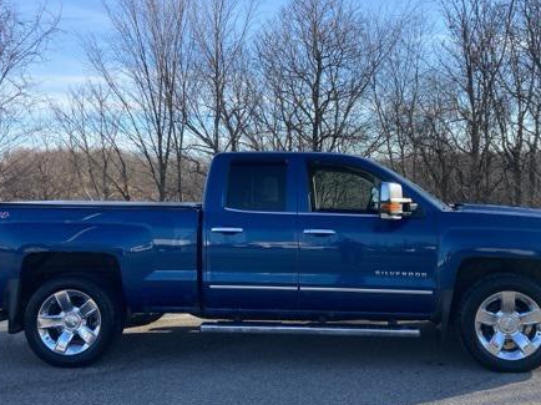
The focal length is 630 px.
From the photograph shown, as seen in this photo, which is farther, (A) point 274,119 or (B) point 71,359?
(A) point 274,119

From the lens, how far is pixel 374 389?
16.3ft

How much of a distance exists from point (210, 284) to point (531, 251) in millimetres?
2769

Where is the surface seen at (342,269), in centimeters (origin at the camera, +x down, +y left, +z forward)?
(58, -62, 543)

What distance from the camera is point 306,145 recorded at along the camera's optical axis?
2469 centimetres

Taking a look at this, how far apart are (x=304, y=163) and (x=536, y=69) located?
745 inches

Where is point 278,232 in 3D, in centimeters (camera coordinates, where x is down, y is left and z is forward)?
(26, -7, 552)

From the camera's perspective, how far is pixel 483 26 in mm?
22110

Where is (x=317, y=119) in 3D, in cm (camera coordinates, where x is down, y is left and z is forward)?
(-327, -183, 2461)

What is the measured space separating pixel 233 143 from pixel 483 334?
1913cm

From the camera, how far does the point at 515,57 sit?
21.9m

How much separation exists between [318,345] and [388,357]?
77 cm

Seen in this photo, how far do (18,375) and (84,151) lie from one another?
22.0 m

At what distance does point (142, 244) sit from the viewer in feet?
18.4

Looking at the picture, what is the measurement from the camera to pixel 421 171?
24886 millimetres

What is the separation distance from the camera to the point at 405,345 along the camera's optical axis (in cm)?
627

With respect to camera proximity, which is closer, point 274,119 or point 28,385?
point 28,385

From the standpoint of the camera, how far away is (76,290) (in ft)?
18.9

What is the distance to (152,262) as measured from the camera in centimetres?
562

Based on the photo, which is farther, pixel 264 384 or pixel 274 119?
pixel 274 119

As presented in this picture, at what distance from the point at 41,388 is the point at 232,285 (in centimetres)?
172
